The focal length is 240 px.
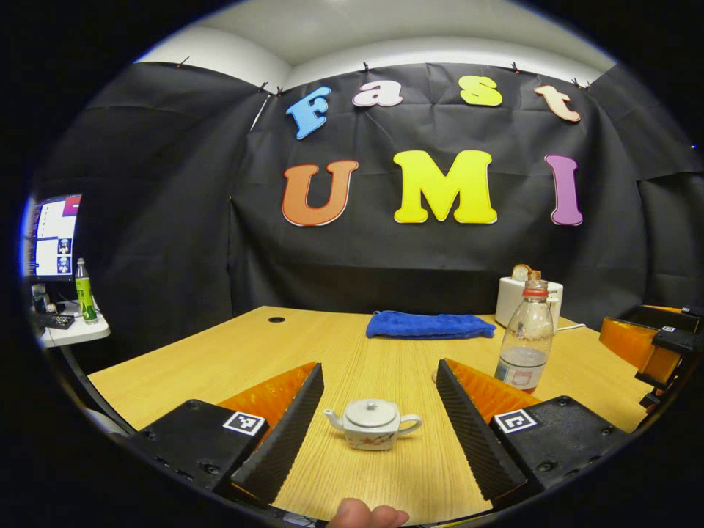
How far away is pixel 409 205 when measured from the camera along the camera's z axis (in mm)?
712

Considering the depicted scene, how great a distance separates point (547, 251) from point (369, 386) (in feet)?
2.366

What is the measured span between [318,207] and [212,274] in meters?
0.513

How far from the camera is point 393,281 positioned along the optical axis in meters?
0.720

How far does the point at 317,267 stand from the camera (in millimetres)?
790

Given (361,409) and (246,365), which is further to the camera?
(246,365)

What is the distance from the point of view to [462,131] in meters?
0.653

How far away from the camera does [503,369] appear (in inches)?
7.44

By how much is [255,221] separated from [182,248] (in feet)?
1.066

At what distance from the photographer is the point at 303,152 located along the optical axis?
86.8cm

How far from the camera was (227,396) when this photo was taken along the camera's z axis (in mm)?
261

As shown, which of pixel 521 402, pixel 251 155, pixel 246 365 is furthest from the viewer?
pixel 251 155

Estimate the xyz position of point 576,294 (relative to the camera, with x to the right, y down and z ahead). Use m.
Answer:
(0.770, 0.116, 0.524)

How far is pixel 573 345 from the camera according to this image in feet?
1.118

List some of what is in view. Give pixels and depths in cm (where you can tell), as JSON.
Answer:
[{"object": "clear water bottle", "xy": [526, 337]}, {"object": "small white teapot", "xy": [371, 423], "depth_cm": 16.0}, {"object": "folded blue cloth", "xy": [428, 323], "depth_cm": 58.1}, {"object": "wooden table", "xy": [223, 359], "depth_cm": 37.6}]

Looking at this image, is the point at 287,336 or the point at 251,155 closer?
the point at 287,336

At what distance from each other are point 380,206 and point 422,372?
58.2 cm

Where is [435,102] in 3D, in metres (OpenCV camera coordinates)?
(0.301, -0.746, 0.683)
